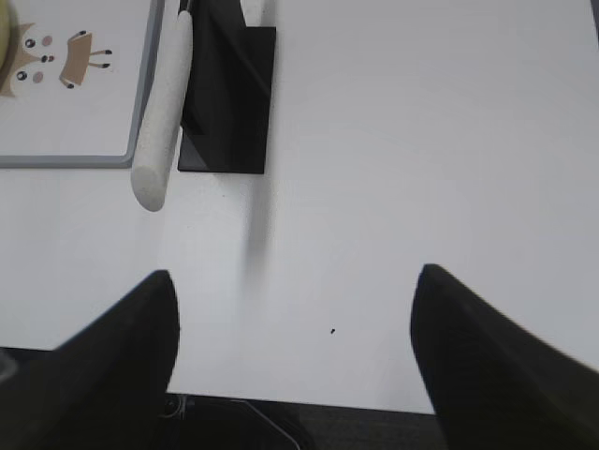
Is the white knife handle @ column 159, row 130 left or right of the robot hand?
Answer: left
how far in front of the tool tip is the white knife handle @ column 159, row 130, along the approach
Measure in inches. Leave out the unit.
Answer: 6.3
